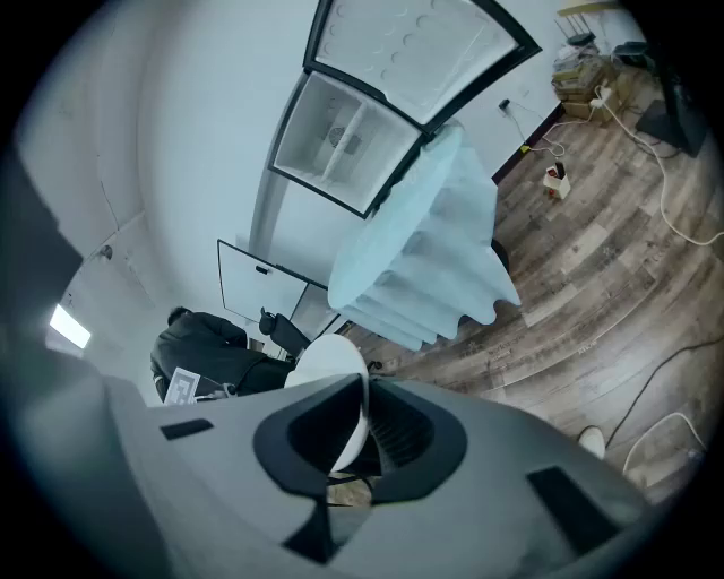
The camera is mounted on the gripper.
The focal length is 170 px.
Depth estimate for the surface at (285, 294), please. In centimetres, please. 151.9
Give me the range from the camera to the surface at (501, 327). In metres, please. 0.707
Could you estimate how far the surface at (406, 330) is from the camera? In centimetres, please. 57.4
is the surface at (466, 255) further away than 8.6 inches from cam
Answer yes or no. yes
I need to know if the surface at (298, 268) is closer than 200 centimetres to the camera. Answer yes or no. yes
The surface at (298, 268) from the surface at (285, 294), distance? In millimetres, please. 275
